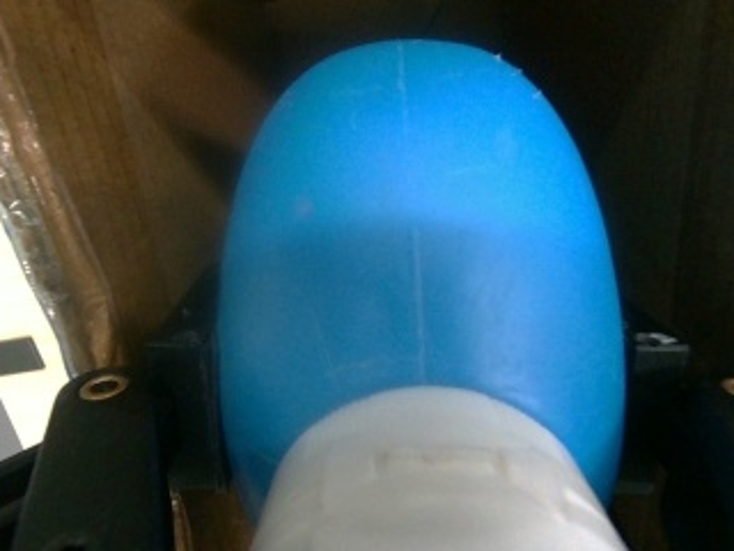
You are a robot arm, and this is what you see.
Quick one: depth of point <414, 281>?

6.7 centimeters

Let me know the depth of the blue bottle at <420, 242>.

6.8 centimeters

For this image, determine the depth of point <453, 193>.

7.0 centimeters

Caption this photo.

A blue plastic bottle with a white cap seen up close between black gripper jaws.

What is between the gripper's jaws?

A blue plastic bottle with a white cap is between the jaws.

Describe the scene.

A rounded blue plastic container with a white cap fills the middle of the view, with black gripper parts on both sides. Behind it are dark brown surfaces that look like cardboard. Shiny clear plastic or tape runs along the left edge, next to a patch of white with dark marks.

